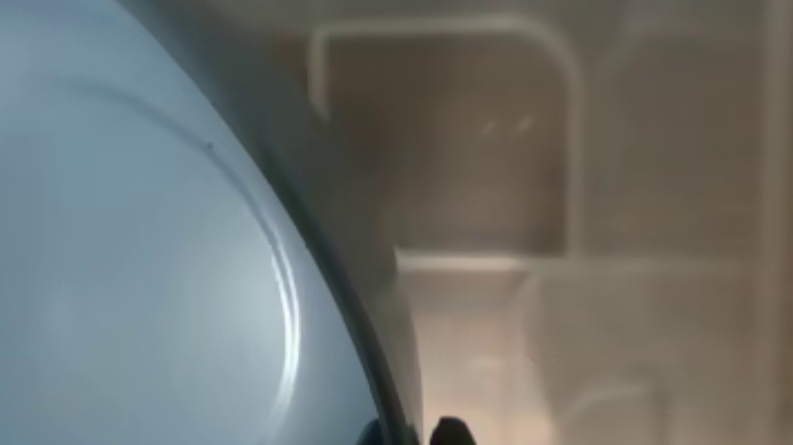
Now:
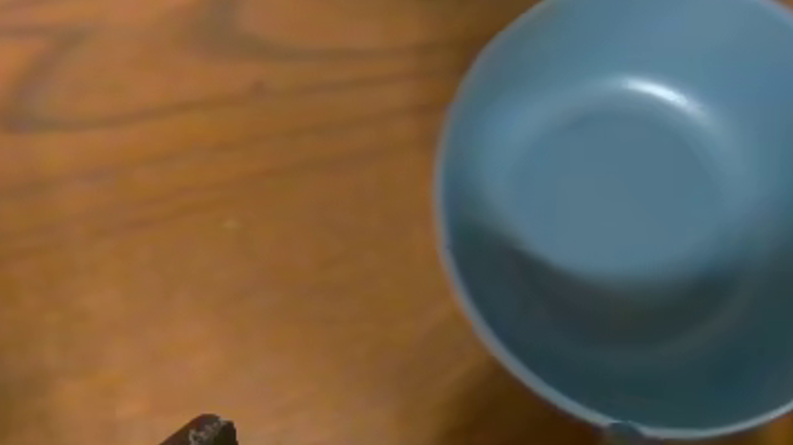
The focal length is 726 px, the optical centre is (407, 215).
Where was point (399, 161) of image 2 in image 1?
out of view
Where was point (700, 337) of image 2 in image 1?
out of view
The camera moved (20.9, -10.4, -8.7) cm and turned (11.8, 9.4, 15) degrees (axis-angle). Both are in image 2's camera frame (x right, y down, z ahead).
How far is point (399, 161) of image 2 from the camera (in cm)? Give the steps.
Match in image 1: out of view, so can't triangulate
Depth by eye: about 32.3 cm
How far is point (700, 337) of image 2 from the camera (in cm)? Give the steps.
Match in image 1: out of view, so can't triangulate
Depth by eye: about 30.5 cm
